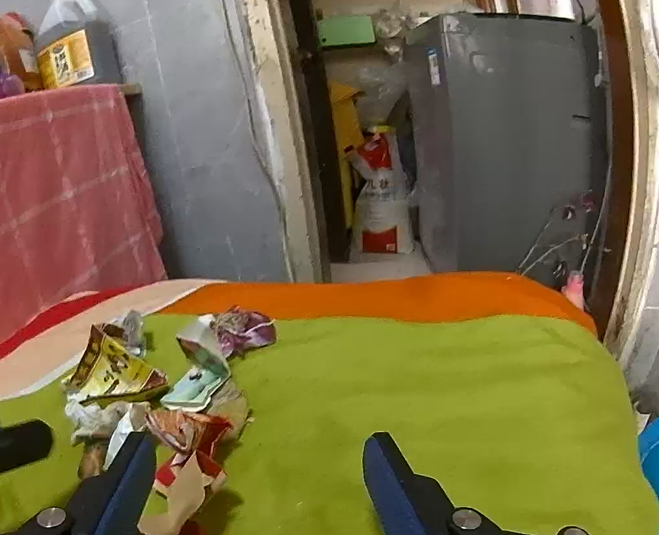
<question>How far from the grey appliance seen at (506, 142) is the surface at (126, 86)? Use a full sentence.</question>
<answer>The distance from the surface at (126, 86) to the grey appliance seen at (506, 142) is 0.866 m.</answer>
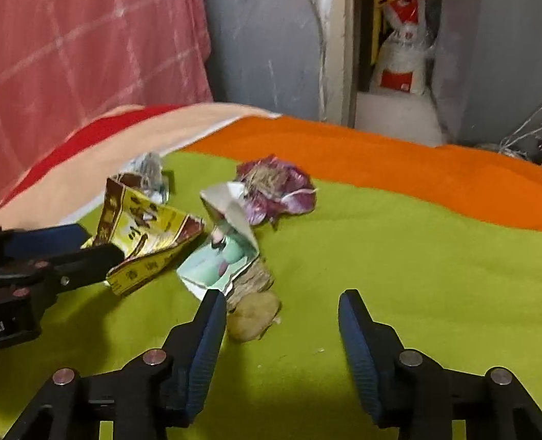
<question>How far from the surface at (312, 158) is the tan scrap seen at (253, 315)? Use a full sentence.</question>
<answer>The distance from the tan scrap seen at (253, 315) to the surface at (312, 158) is 0.111 m.</answer>
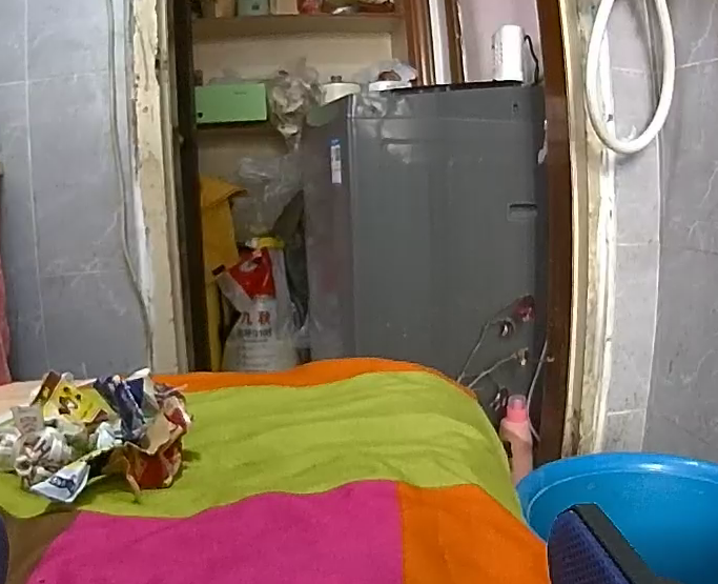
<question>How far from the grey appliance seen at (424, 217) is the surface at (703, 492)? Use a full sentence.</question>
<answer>The distance from the surface at (703, 492) to the grey appliance seen at (424, 217) is 0.912 m.</answer>
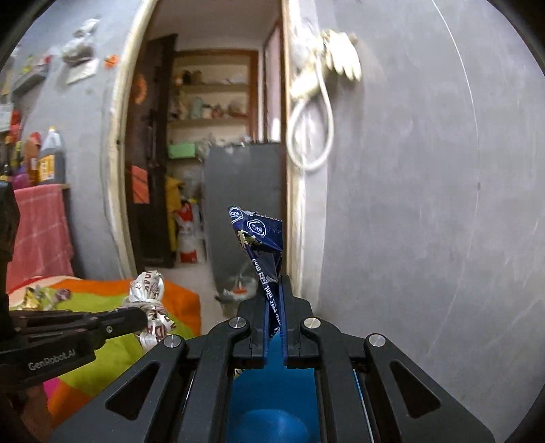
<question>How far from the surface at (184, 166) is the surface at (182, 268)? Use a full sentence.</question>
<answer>The distance from the surface at (182, 268) to the surface at (184, 166) is 0.883 m.</answer>
